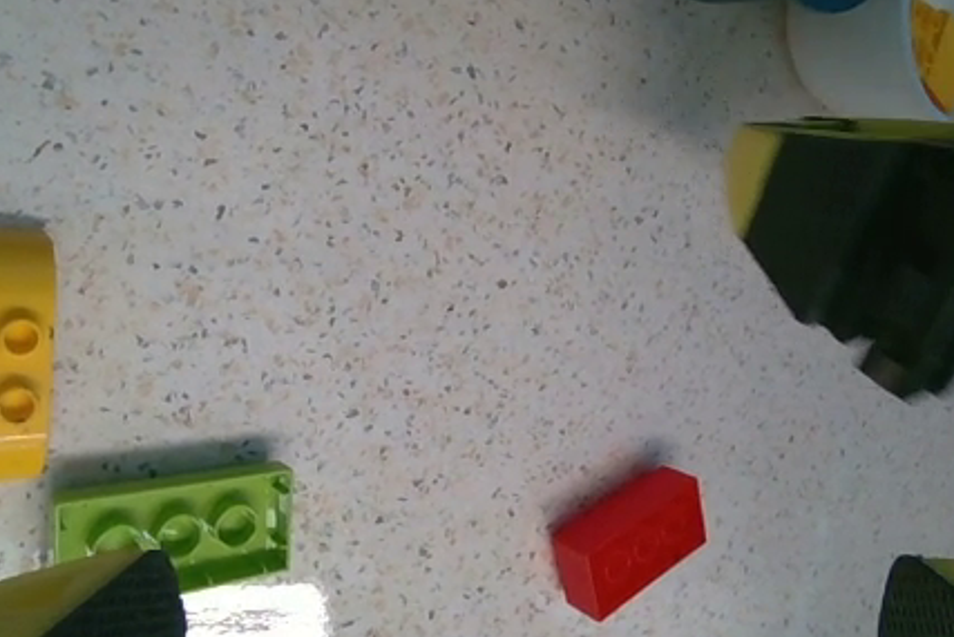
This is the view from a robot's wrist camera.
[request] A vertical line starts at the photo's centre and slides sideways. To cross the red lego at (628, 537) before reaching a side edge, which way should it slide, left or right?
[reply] Right.
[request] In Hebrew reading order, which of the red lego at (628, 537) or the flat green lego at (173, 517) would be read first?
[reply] The red lego.
